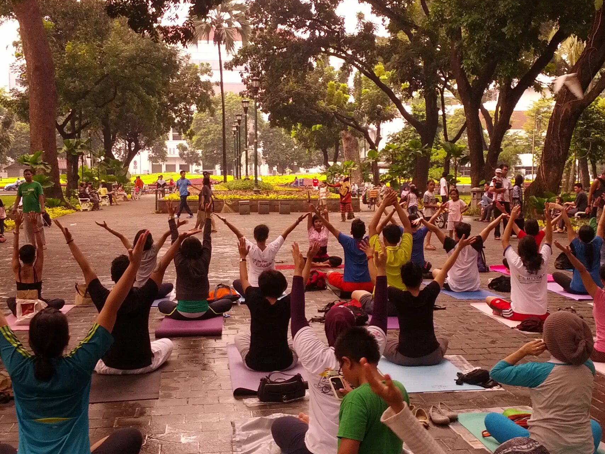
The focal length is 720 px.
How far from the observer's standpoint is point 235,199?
98.3 feet

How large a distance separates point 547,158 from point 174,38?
1131 cm

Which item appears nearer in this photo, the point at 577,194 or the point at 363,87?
the point at 577,194

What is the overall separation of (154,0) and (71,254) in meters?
6.49

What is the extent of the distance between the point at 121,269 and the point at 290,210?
23084 millimetres

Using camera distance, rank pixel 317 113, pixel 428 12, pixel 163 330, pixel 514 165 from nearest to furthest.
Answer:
pixel 163 330, pixel 428 12, pixel 317 113, pixel 514 165

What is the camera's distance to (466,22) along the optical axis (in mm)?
20779

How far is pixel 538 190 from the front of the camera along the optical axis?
21.9m

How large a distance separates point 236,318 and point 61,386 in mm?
5744

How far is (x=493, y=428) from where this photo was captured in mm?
4894

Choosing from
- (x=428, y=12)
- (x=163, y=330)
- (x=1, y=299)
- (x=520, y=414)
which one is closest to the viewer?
(x=520, y=414)

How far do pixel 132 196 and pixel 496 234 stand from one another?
3085cm

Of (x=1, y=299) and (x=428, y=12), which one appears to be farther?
(x=428, y=12)

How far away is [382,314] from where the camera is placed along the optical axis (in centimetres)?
543

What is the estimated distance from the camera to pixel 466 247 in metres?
11.6

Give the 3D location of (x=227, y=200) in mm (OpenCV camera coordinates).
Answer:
(-3065, -1084, 30022)

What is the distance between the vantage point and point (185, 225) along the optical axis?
2223 cm

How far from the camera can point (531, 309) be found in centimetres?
893

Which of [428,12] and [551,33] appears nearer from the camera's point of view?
[428,12]

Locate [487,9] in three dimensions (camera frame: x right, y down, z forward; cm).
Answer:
(526, -616, 2041)

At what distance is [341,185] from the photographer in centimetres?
2574

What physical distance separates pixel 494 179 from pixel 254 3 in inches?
586

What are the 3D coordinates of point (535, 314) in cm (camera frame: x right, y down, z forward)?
(294, 110, 891)
